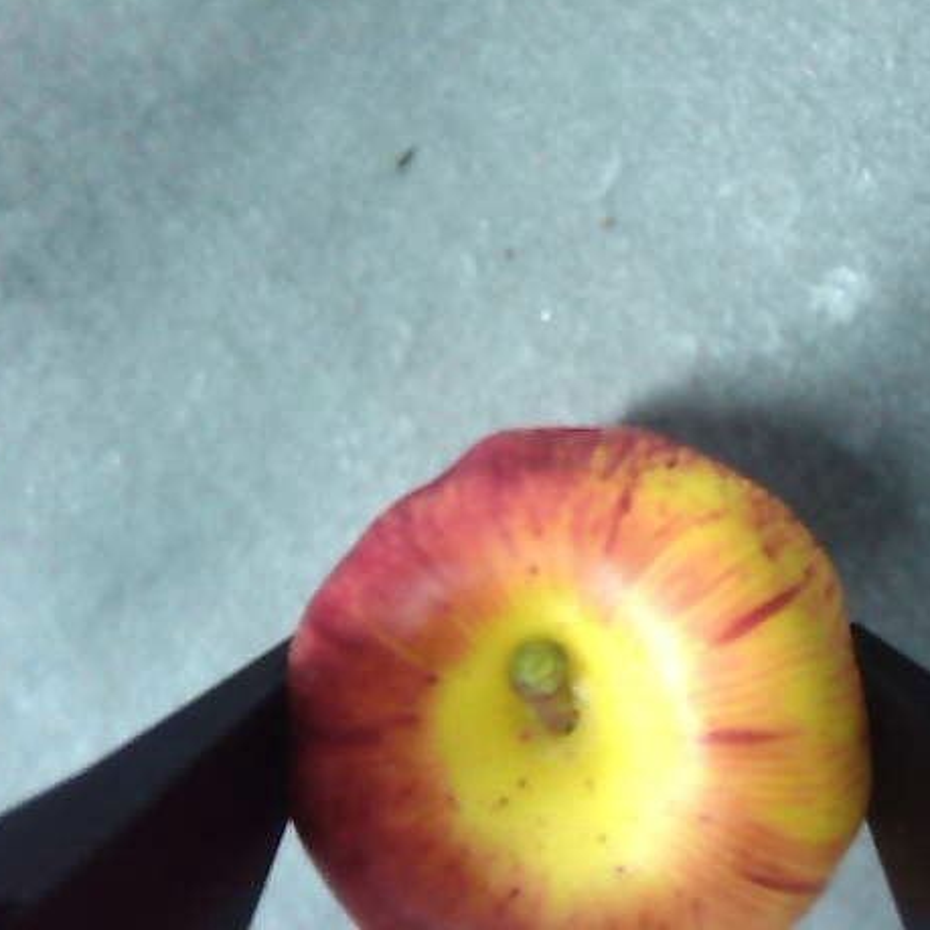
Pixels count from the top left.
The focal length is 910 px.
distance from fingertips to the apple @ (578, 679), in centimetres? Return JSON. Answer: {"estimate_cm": 3.0}
